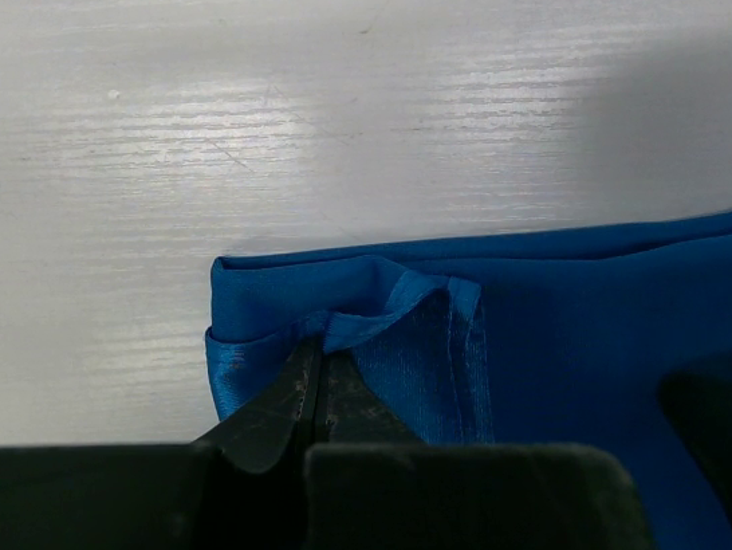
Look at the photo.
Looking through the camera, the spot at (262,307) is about 5.6 inches away.
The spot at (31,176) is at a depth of 5.6 inches.
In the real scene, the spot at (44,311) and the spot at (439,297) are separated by 4.5 inches, point to point.
